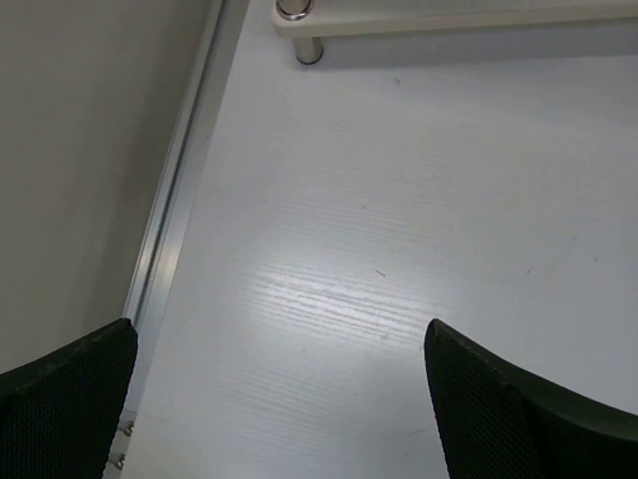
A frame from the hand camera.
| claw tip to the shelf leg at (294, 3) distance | 321 millimeters |
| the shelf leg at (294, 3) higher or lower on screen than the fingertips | higher |
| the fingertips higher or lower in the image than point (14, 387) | higher |
